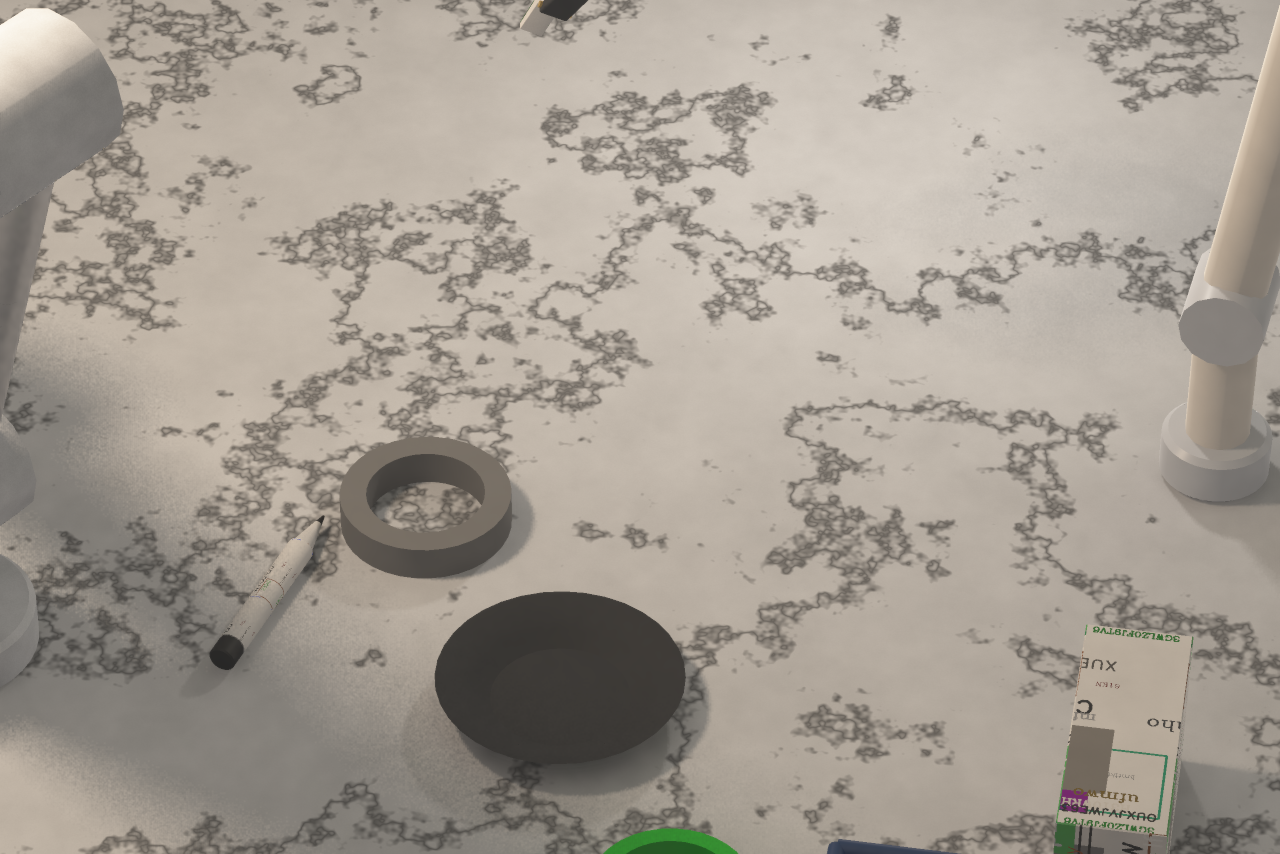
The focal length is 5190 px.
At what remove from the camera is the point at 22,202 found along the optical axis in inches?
113.59

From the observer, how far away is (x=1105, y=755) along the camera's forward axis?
118.91 inches

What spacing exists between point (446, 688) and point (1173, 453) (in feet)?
1.660

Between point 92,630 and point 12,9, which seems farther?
point 12,9

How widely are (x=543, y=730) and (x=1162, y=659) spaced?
1.261ft

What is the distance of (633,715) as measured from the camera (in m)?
3.184

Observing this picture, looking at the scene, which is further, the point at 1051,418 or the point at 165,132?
the point at 165,132

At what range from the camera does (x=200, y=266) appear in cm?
352.7

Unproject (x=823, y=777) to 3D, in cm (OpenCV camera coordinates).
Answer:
(11.1, 21.3, 315.4)

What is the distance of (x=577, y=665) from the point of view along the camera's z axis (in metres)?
3.222

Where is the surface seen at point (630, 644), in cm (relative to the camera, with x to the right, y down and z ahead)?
(-0.6, 13.5, 322.5)

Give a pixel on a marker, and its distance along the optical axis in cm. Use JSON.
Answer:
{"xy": [265, 598], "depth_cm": 325.0}

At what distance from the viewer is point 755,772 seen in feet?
10.357

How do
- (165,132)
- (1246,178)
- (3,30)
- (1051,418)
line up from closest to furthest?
(3,30) < (1246,178) < (1051,418) < (165,132)

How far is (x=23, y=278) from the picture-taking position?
9.749 ft

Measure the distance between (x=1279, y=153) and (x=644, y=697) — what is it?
1.679 ft

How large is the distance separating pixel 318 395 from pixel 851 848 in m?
0.689

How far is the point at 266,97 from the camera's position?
367.2 centimetres
